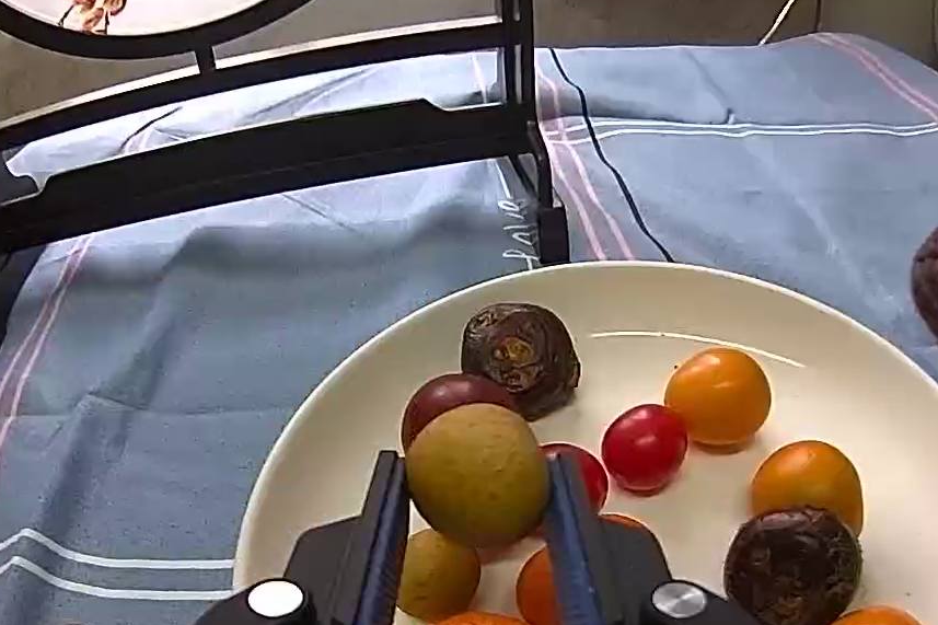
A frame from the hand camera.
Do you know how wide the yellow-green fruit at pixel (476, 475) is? 2.3 centimetres.
